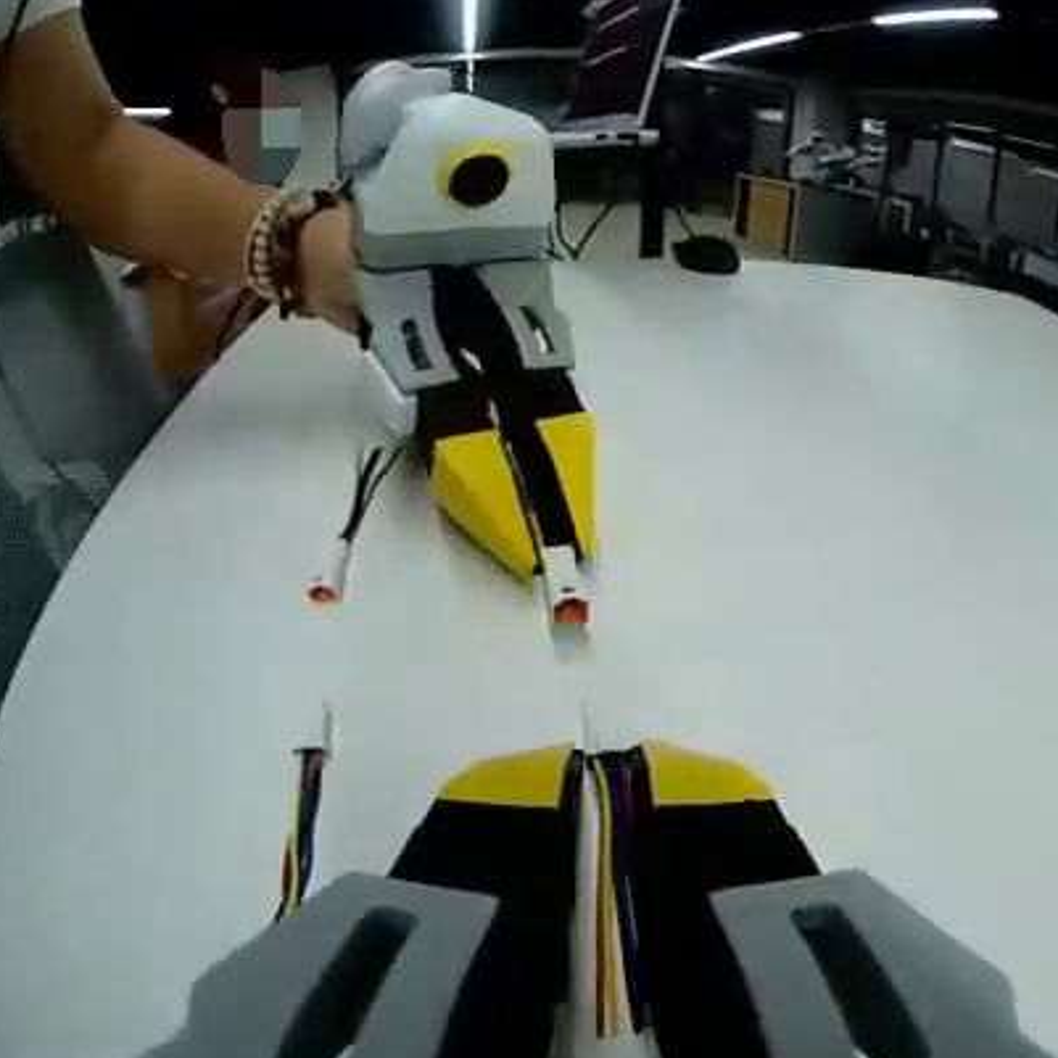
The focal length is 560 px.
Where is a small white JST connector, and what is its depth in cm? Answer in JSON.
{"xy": [560, 576], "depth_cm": 17.0}
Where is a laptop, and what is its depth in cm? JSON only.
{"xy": [613, 85], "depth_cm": 56.0}
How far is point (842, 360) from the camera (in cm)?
37.5
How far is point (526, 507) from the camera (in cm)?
18.5
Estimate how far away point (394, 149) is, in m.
0.15
